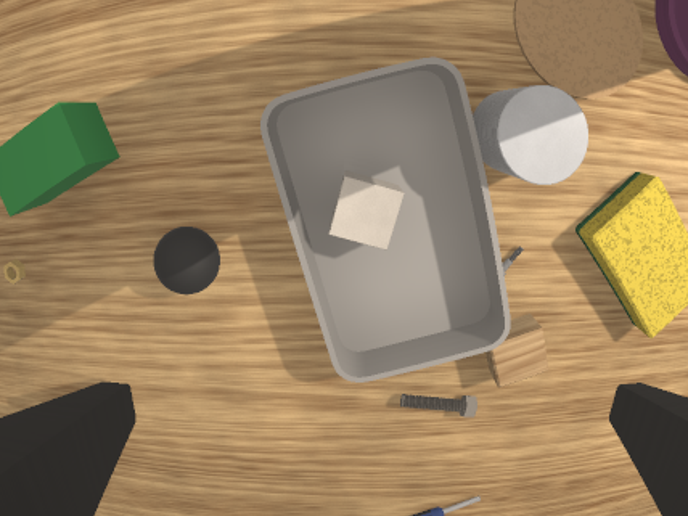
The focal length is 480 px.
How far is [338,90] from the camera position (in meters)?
0.277

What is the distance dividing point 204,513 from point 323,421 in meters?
0.159

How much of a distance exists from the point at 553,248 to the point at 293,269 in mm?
177

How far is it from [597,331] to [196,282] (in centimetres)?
28.6

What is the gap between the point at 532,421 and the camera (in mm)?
347

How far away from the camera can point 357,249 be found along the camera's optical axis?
12.01 inches

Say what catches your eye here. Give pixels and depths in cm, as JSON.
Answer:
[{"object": "tray", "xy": [434, 232], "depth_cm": 30.1}, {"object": "bolt", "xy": [511, 258], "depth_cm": 30.3}, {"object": "block", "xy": [520, 352], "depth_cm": 29.9}, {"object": "cylinder", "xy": [532, 134], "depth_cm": 22.9}, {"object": "cube", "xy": [365, 209], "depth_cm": 26.3}, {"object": "ball", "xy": [187, 261], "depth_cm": 26.9}]

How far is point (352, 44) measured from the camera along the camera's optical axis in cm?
27.2

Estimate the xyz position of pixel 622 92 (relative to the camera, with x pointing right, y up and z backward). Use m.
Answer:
(0.189, 0.114, -0.275)

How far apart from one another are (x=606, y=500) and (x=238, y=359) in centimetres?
37.4

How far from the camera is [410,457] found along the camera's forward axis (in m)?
0.356

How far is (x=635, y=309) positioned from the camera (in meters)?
0.289

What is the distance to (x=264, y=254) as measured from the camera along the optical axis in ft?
1.016

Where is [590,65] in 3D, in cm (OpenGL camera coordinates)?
(16.1, 12.7, -26.7)

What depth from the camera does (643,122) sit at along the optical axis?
0.280 m
